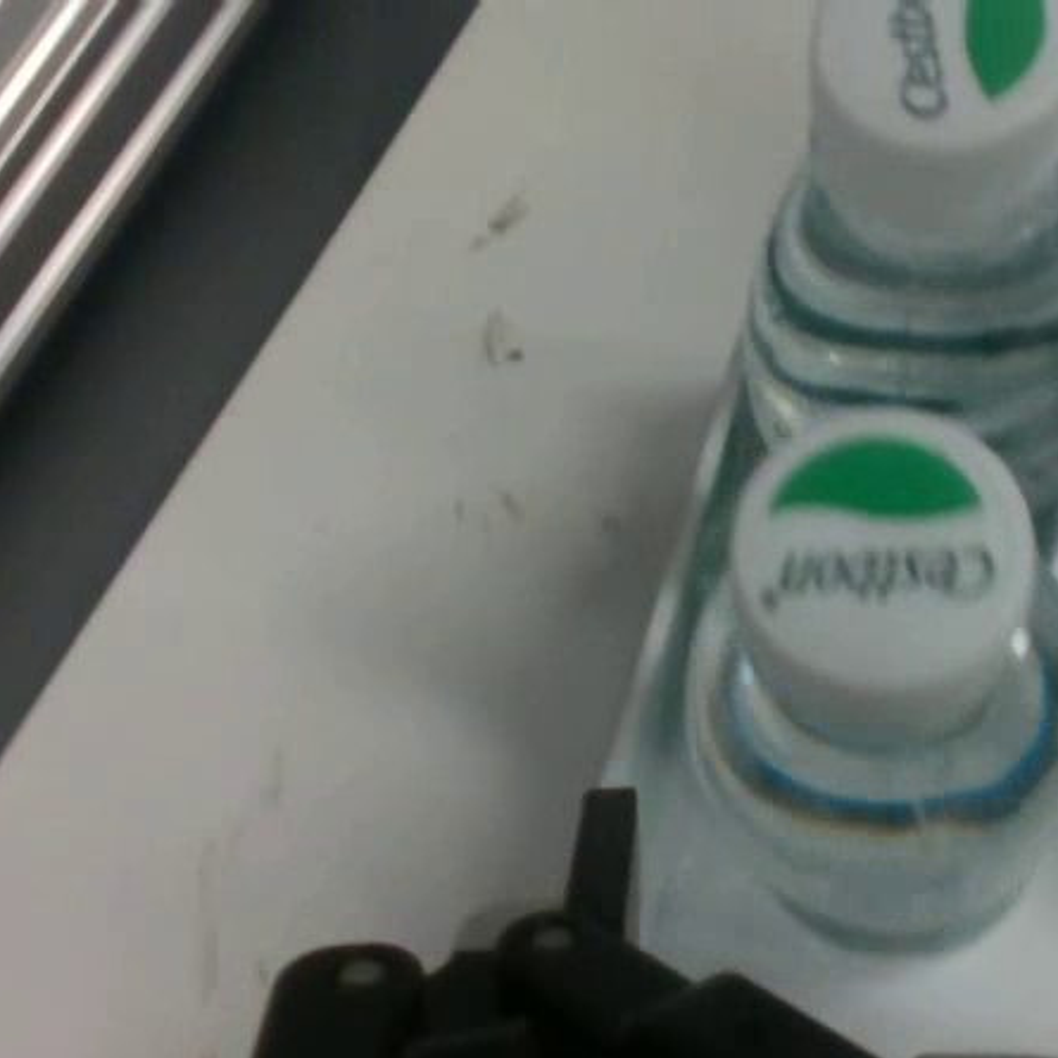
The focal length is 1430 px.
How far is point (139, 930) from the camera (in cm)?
33.2
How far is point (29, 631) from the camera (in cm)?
55.4
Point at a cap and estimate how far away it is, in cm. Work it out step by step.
Position in the image: (883, 545)
Edge pixels: (883, 412), (883, 738)
Apparent size = 738 − 412 = 326 px
Actual size ≈ 3.5 cm
Depth = focal length × actual size ÷ apparent size = 1430 × 3.5 ÷ 326 = 15.4 cm
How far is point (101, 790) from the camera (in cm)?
34.4
